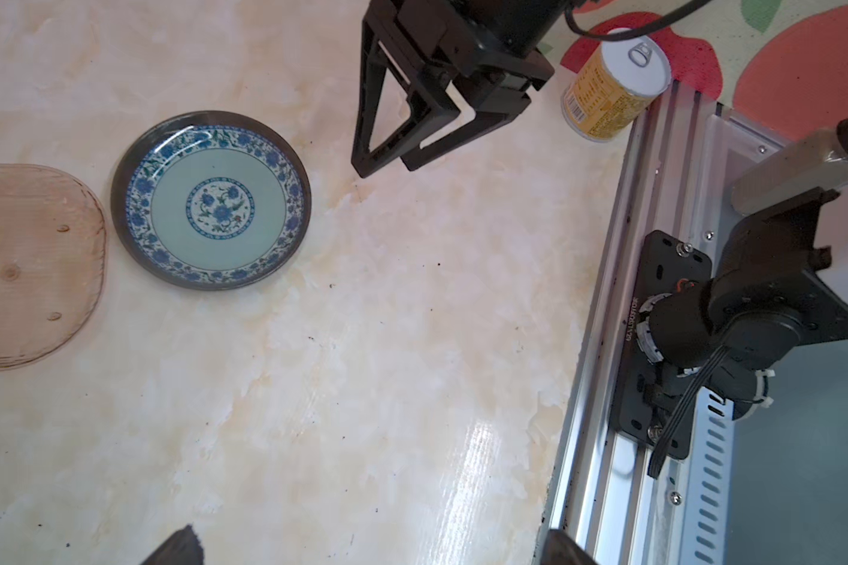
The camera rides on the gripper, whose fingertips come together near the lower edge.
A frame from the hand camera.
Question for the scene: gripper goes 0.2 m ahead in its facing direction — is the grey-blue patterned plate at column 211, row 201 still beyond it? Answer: yes
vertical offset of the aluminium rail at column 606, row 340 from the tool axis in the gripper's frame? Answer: down by 93 mm
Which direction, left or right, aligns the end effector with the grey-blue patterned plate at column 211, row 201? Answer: left
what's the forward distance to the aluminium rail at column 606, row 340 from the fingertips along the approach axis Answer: approx. 257 mm
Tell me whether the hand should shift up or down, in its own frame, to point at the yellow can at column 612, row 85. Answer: up
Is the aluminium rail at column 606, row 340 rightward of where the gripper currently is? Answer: yes
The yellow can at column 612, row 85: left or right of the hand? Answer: right
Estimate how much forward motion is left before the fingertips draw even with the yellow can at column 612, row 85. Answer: approx. 366 mm
